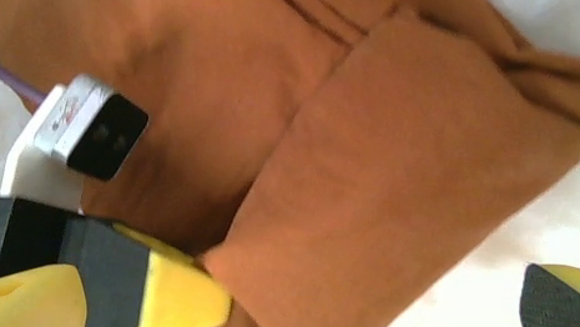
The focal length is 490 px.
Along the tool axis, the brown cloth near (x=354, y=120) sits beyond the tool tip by 4 inches.
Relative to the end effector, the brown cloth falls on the right.
